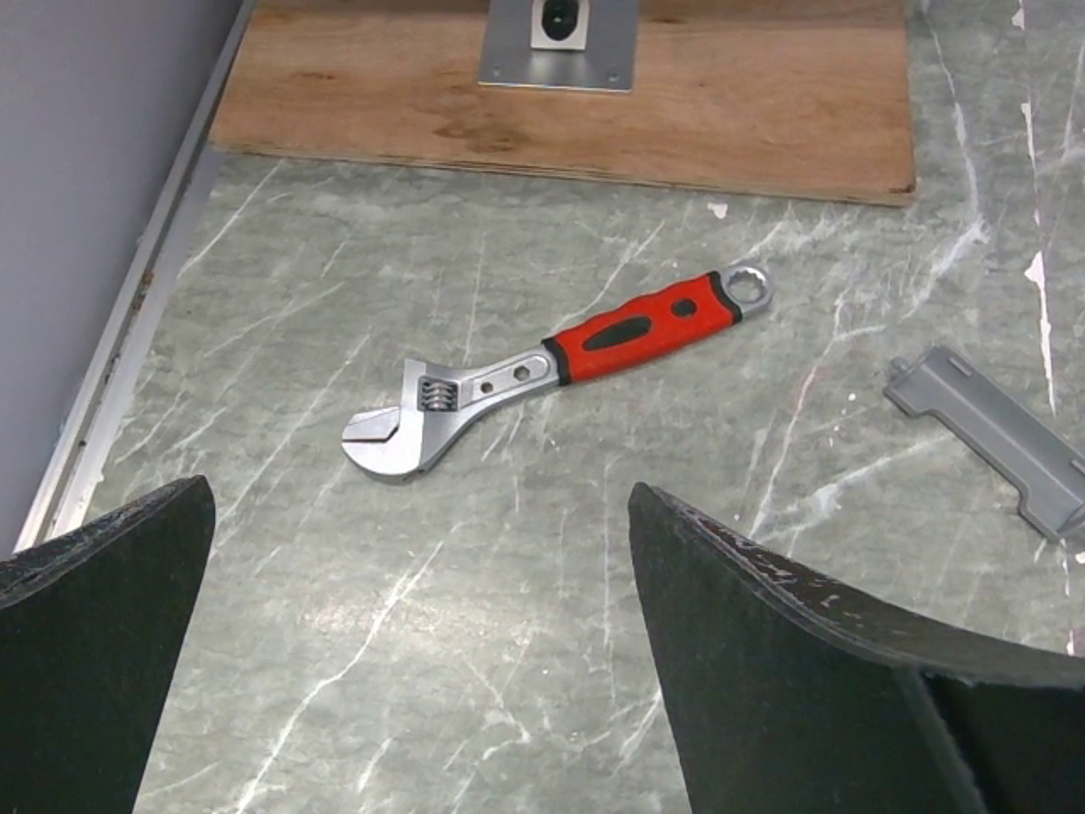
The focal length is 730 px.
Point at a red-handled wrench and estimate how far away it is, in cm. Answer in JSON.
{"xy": [561, 365], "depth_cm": 40.1}
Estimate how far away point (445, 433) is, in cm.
39.6
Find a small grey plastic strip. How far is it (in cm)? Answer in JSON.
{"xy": [1002, 441], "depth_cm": 37.0}
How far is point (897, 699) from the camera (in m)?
0.06
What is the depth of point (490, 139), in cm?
46.3
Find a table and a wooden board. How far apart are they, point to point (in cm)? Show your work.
Table: pixel (494, 662), depth ≈ 36.1 cm
Wooden board: pixel (680, 111), depth ≈ 45.8 cm
Gap across the image ≈ 33.6 cm
Depth gap = 45.8 - 36.1 = 9.7 cm
Straight-line distance = √(gap across the image² + depth gap²) = √(33.6² + 9.7²) = 35.0 cm
